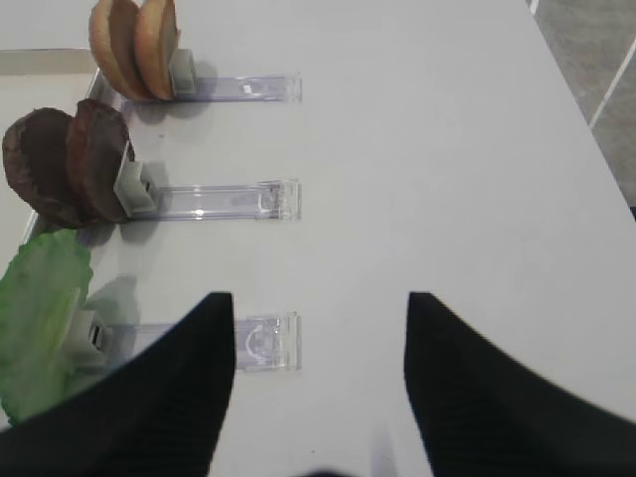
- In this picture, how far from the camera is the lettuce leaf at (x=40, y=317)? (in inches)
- 10.6 inches, roughly.
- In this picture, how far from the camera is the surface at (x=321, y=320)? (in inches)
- 13.6 inches, roughly.
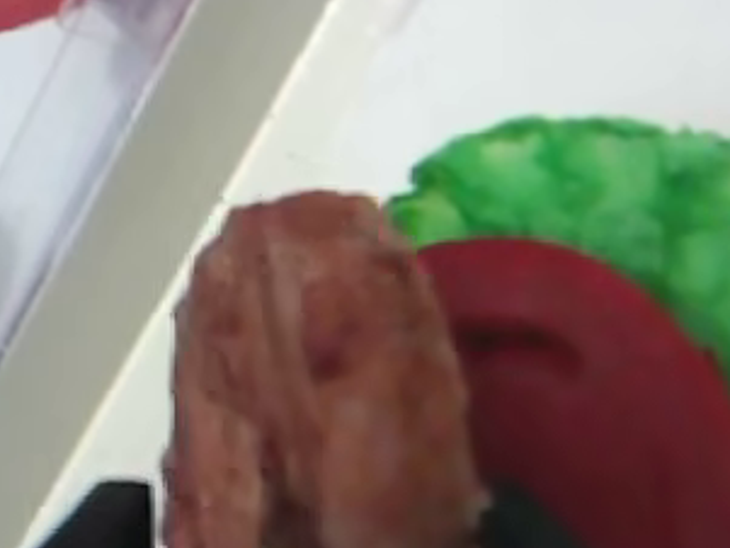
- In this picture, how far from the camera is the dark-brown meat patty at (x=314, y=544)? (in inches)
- 4.0 inches, roughly.
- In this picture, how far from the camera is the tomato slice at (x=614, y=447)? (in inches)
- 5.7 inches, roughly.
